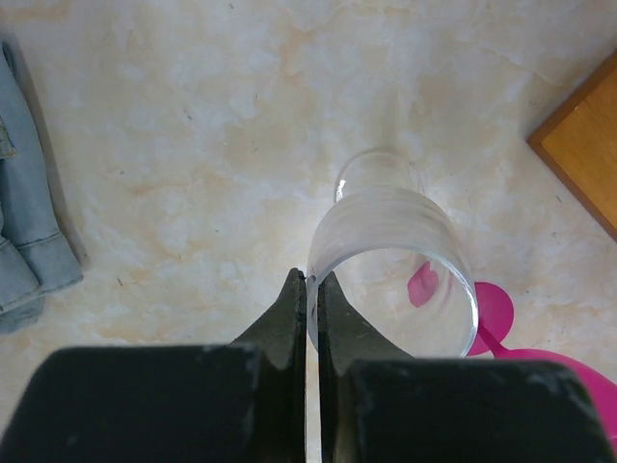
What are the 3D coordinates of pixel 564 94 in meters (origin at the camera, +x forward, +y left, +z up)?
(0.280, -0.189, 0.104)

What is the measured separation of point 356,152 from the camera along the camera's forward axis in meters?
0.29

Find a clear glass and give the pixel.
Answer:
(395, 242)

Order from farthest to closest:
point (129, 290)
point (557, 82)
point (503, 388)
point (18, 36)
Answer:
1. point (129, 290)
2. point (557, 82)
3. point (18, 36)
4. point (503, 388)

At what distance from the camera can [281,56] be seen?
0.26 m

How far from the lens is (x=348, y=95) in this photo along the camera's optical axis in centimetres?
27.3

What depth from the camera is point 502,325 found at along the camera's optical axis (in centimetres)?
33.5

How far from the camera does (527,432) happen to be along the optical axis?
0.097ft

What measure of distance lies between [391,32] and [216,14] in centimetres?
12.2

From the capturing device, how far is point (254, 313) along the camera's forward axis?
324 millimetres

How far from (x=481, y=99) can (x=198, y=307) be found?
27.9cm

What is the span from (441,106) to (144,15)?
21.8cm

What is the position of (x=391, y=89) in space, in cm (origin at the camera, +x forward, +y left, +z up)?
(27.3, -5.7, 10.4)

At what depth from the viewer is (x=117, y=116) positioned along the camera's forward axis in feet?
0.89

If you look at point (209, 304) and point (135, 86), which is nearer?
point (135, 86)

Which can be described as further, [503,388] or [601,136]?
[601,136]

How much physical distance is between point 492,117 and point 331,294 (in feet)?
0.78

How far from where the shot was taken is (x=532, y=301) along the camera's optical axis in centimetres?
33.3
